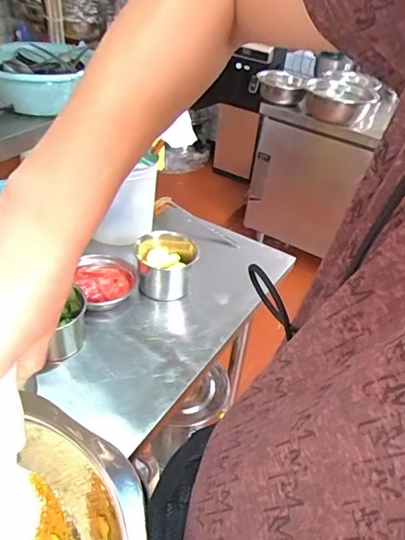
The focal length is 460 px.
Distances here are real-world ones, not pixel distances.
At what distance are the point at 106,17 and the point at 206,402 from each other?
2.032 m

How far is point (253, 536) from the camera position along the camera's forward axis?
29.3 cm

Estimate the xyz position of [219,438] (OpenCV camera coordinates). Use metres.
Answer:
(0.015, 0.145, 0.387)

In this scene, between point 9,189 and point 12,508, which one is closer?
point 9,189

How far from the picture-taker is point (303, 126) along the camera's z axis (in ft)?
6.668

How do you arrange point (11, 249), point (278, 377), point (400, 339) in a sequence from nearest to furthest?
1. point (400, 339)
2. point (11, 249)
3. point (278, 377)

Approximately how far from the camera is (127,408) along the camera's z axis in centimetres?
76.2

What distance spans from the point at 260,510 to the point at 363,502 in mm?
84

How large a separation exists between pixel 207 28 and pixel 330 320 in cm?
22.6

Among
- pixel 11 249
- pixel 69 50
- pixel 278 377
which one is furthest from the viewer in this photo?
pixel 69 50

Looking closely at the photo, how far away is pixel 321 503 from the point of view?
25.7 centimetres

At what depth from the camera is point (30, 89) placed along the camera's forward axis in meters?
0.871

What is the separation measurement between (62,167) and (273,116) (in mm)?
1858

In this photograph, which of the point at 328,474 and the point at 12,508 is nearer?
the point at 328,474

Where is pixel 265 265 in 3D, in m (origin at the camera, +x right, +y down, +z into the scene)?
(0.157, -0.010, 1.148)

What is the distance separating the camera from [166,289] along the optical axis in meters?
0.963

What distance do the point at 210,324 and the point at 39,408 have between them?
509 mm

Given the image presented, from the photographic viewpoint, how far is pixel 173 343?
0.880 m

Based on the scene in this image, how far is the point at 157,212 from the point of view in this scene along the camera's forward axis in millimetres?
1211

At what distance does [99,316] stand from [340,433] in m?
0.726

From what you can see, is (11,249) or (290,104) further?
(290,104)

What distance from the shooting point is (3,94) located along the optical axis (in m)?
0.870

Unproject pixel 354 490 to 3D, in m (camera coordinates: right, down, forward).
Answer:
(0.081, 0.119, 0.240)
